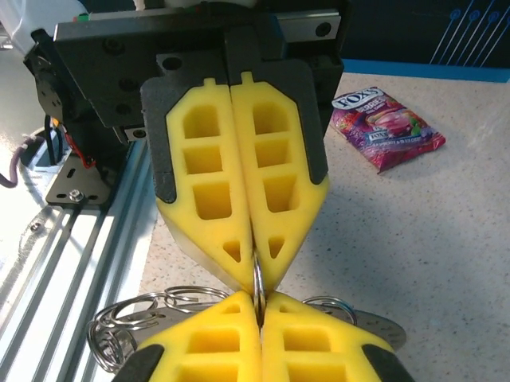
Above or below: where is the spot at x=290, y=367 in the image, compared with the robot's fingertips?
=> Below.
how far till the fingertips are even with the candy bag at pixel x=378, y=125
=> About 36.6 centimeters.
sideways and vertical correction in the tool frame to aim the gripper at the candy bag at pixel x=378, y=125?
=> Right 16.8 centimeters; down 3.4 centimeters.
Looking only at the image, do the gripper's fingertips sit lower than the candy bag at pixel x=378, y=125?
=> Yes.
